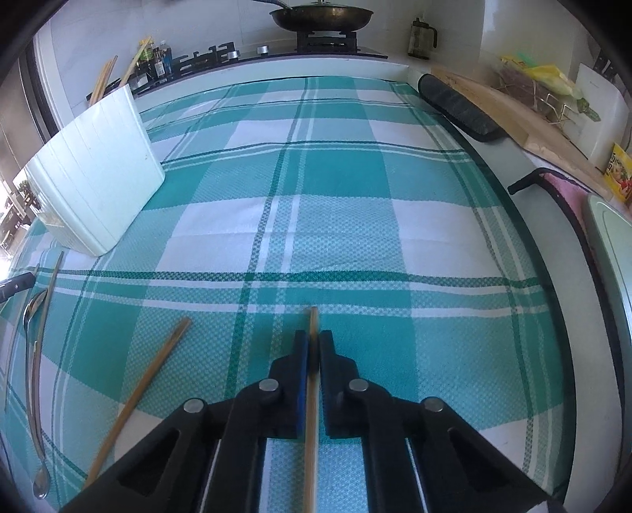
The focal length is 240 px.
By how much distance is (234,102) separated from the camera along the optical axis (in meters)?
0.355

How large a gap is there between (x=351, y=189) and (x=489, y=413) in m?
0.190

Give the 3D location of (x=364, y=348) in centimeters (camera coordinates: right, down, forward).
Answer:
(2.8, 4.0, 12.2)

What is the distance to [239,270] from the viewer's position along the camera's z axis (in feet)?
0.501

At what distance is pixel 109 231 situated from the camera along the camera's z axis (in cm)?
16.2

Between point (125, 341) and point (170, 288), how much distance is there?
52 millimetres

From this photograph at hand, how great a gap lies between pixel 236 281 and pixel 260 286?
0.017 metres

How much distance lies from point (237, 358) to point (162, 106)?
2.175 ft

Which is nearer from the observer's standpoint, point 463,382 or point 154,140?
point 463,382

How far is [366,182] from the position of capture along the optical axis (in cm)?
19.4

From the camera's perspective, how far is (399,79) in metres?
0.394

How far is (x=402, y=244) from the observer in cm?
15.7

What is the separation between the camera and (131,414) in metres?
0.099

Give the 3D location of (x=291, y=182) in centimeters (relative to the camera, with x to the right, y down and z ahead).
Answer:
(-1.8, -7.7, 19.8)

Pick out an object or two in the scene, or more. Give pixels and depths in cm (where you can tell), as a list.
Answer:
- brown chopstick (311, 414): 10.4 cm
- checked cloth (355, 205): 17.9 cm
- loose brown stick (142, 387): 10.9 cm
- dark pan (322, 17)

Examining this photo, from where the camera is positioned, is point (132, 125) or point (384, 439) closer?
point (384, 439)

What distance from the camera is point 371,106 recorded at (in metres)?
0.307

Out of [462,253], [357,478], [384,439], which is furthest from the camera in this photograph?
[462,253]
